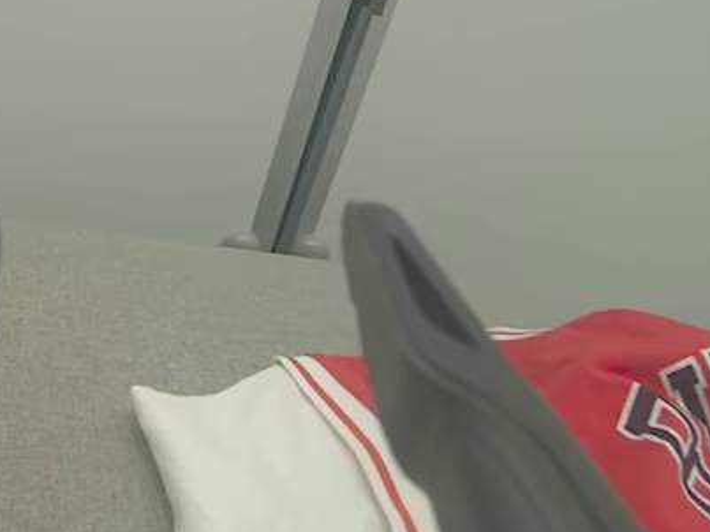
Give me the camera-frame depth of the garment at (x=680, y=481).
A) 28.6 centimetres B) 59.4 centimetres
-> A)
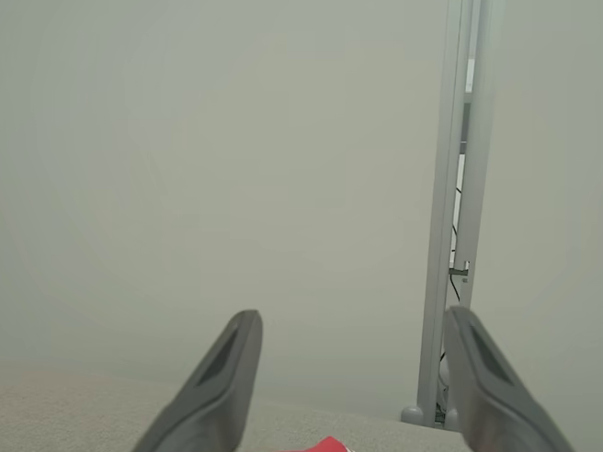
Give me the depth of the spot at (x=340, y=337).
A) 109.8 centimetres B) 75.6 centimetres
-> B)
